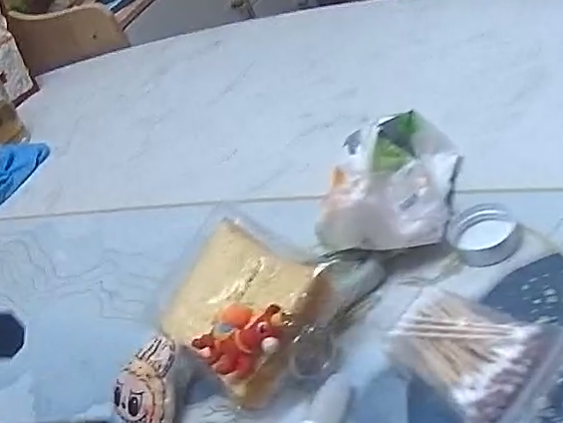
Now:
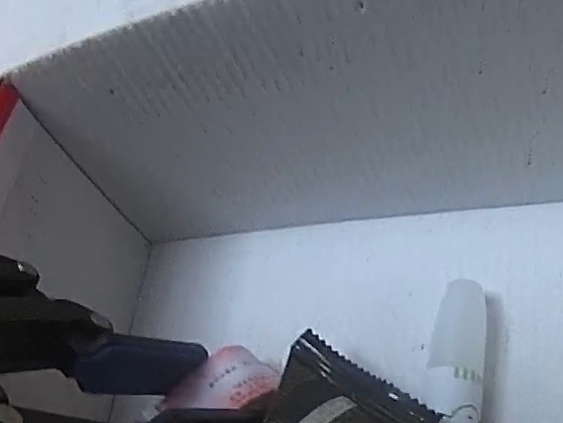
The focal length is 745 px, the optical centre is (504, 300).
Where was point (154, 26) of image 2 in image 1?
out of view
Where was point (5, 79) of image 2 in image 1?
out of view
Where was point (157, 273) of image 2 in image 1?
out of view
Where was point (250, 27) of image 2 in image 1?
out of view
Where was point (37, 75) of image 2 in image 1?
out of view
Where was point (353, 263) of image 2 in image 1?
out of view
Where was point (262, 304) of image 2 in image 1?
out of view
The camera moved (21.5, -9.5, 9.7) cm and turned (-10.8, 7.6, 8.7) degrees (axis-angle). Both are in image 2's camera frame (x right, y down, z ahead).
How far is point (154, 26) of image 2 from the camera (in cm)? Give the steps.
Match in image 1: out of view, so can't triangulate
Depth by eye ≈ 18.8 cm
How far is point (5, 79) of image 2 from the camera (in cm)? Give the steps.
Match in image 1: out of view, so can't triangulate
Depth by eye ≈ 19.9 cm
